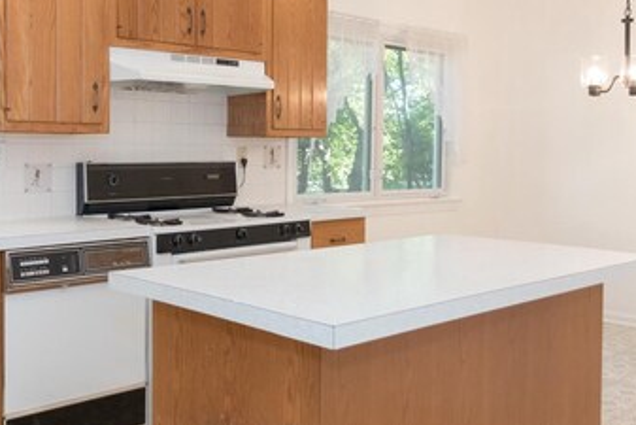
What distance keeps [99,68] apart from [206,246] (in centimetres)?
94

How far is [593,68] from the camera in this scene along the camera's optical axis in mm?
4211

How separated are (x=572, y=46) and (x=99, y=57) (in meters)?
4.05

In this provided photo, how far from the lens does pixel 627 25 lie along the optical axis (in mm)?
4505

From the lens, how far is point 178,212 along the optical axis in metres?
3.96

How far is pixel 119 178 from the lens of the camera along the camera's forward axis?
3680 millimetres

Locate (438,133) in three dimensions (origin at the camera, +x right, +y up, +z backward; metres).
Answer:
(0.95, 0.63, -6.05)

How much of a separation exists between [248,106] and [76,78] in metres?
1.17

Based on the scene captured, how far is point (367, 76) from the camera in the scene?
5.38 m

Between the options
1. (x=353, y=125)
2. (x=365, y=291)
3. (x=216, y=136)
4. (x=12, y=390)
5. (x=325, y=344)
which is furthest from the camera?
(x=353, y=125)

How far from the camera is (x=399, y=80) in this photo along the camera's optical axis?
5.69 meters

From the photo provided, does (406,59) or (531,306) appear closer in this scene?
(531,306)

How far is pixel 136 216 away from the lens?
370cm

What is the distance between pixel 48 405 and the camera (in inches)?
116

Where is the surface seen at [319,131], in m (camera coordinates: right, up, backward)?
(0.01, 0.49, -4.53)

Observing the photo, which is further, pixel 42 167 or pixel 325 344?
pixel 42 167

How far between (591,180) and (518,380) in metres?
4.15

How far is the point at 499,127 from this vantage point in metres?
6.49

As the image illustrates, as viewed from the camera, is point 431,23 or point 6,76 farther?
point 431,23

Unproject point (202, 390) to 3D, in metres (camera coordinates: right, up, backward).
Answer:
(-0.31, -0.47, -1.99)

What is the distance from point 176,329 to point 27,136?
5.88 feet

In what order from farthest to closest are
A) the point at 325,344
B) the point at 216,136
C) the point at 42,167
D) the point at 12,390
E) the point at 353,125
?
the point at 353,125, the point at 216,136, the point at 42,167, the point at 12,390, the point at 325,344

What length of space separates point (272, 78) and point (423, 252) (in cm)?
194
